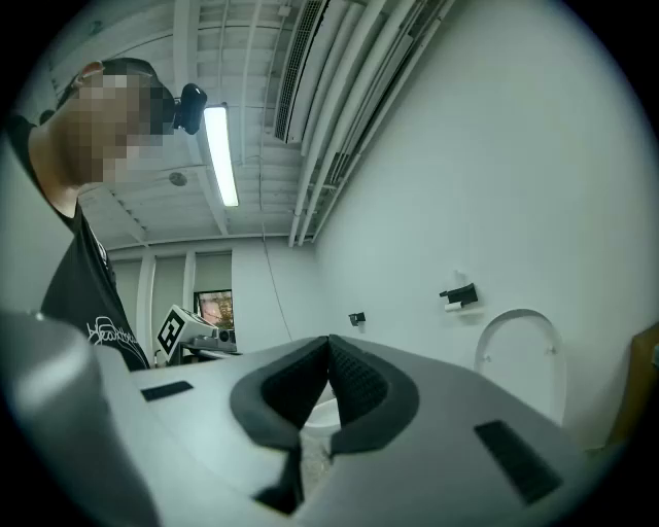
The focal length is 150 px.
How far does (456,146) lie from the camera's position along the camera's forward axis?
1.949 feet

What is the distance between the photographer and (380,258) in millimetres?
1322

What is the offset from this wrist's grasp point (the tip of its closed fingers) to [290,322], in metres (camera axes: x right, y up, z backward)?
(-0.624, -0.957, -2.289)

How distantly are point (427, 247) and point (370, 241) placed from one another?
61.7cm

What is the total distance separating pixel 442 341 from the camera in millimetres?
778

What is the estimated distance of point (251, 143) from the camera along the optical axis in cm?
134.1

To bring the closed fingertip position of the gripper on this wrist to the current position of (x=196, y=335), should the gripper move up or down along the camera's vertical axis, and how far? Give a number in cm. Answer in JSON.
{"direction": "down", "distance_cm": 4.6}

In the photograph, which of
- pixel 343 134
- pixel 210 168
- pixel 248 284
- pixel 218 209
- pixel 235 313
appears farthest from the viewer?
pixel 248 284

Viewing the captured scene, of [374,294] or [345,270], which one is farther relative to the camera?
[345,270]

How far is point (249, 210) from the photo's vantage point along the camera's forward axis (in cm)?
228.3

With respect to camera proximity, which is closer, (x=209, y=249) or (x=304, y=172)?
(x=304, y=172)

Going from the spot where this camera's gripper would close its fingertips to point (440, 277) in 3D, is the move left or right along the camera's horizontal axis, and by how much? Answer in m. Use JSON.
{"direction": "right", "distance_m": 0.669}

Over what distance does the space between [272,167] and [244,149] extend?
0.534 m

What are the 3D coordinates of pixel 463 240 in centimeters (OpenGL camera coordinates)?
(70.5, 10.8, -66.4)

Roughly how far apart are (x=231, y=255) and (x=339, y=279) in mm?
2059

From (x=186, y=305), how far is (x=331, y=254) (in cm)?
255.5

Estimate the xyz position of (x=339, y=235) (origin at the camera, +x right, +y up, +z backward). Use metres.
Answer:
(0.129, 0.343, -2.054)

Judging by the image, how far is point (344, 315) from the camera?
2.034 m

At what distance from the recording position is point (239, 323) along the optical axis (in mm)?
2124

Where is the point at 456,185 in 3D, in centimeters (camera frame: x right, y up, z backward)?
(69.0, 40.8, -65.7)

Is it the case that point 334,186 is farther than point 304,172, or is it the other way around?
point 334,186

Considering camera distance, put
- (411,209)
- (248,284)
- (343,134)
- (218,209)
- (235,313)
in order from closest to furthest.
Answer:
(411,209)
(343,134)
(218,209)
(235,313)
(248,284)

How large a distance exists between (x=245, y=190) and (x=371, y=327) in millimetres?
2339

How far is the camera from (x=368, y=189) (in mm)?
1400

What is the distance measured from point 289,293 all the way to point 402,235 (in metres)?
2.080

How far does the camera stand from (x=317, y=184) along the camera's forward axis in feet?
5.444

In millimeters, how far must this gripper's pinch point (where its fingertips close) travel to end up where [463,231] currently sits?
926
